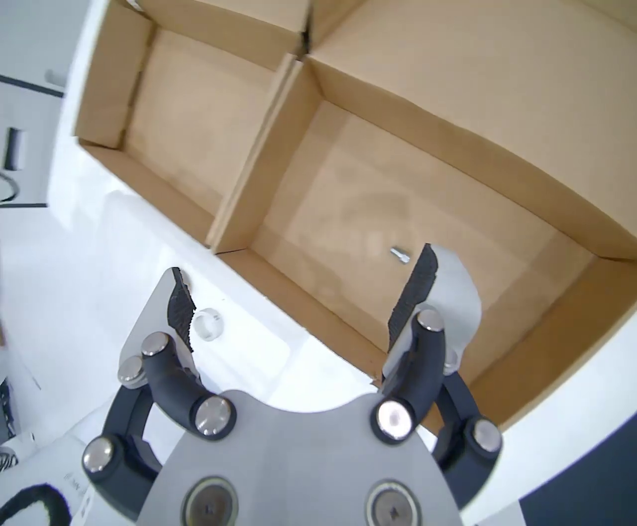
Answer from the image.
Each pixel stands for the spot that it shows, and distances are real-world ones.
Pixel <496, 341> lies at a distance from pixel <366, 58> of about 29.1 cm.
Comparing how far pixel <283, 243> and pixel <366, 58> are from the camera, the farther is pixel <283, 243>.
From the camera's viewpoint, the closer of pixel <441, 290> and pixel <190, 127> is pixel <441, 290>.
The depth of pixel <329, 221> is 28.2 cm.
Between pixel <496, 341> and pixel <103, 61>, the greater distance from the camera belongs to pixel <103, 61>.
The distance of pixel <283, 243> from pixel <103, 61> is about 37.4 cm.
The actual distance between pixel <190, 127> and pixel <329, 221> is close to 24.7 cm.
